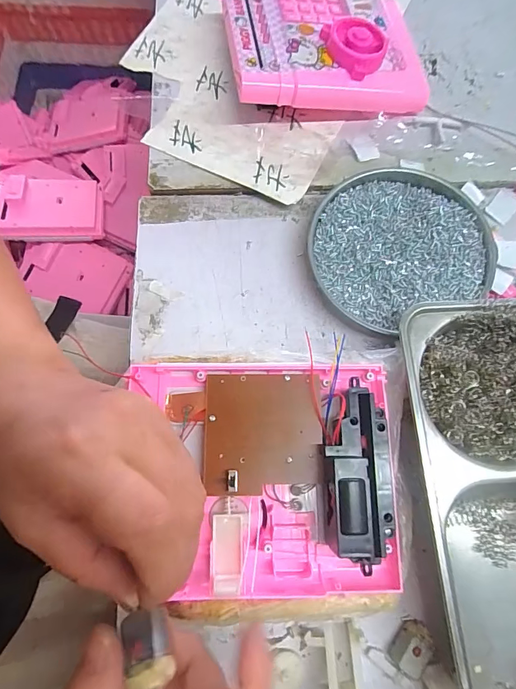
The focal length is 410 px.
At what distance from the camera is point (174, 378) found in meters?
0.270

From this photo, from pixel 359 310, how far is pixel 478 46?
29.4 centimetres

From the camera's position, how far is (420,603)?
0.264 metres

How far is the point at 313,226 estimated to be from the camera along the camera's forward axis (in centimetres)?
31.4

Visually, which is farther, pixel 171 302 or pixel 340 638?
pixel 171 302

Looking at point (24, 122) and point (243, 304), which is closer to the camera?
point (243, 304)

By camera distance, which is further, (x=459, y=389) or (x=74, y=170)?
(x=74, y=170)

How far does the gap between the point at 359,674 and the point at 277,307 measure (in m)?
0.249

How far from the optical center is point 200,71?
0.368 m

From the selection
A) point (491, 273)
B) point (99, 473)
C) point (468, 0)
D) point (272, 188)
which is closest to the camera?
point (99, 473)

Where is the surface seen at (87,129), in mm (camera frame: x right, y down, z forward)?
(-351, -444, 837)

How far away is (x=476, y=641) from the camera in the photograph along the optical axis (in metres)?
0.254

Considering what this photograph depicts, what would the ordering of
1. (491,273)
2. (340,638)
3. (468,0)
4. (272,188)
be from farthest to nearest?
(468,0), (272,188), (491,273), (340,638)

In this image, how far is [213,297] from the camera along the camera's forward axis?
0.318 m

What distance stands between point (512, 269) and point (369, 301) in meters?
0.120

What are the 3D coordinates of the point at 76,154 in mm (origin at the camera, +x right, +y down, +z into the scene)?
(-376, -394, 841)

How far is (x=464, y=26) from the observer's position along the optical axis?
0.386 m

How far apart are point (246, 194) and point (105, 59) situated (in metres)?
0.965

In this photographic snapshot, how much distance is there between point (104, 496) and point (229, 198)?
27.0cm

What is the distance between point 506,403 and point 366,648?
0.178 meters

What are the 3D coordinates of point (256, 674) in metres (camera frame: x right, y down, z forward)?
(-0.001, 0.125, 0.153)

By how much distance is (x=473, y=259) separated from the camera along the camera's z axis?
0.305 meters

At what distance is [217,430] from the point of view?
0.831 ft
